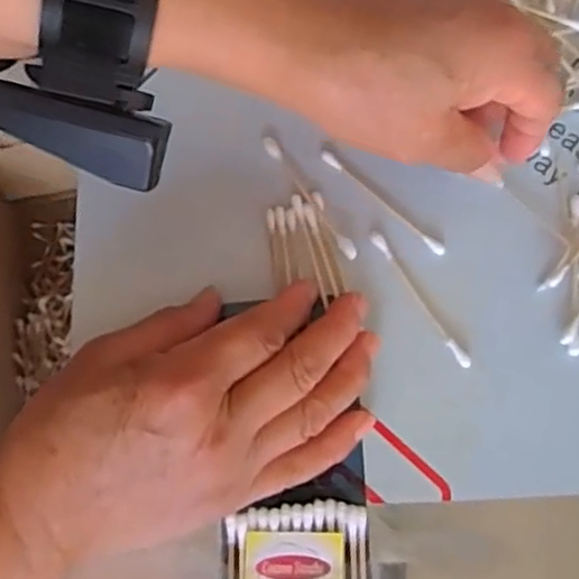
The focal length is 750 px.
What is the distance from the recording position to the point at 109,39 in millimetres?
246

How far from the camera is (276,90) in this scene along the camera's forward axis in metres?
0.266

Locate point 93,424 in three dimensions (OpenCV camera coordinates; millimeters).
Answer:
(-70, 48, 275)

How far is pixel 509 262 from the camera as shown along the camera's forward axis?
13.27 inches

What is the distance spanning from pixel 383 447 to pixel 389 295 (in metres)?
0.066

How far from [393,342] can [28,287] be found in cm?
54.0

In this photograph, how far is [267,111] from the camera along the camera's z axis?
0.358 metres

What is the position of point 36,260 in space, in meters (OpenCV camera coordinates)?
(-0.265, -0.031, 0.799)

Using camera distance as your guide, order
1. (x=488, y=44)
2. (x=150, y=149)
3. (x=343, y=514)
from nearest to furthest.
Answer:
(x=488, y=44), (x=150, y=149), (x=343, y=514)

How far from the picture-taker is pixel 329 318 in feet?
1.033

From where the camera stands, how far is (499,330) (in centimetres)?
33.1

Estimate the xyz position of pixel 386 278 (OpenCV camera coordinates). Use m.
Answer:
(0.044, -0.005, 0.337)

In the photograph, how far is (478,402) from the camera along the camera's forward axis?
32.7cm

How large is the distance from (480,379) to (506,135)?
10.7cm

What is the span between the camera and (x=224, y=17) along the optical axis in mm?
249

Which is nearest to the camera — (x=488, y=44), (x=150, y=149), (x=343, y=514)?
(x=488, y=44)

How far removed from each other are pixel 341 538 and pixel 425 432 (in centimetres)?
5.7

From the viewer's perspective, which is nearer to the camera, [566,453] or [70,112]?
[70,112]

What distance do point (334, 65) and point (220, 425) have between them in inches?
5.34

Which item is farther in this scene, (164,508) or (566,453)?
(566,453)

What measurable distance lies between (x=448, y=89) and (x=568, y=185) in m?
0.118

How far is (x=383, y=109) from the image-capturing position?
264 mm
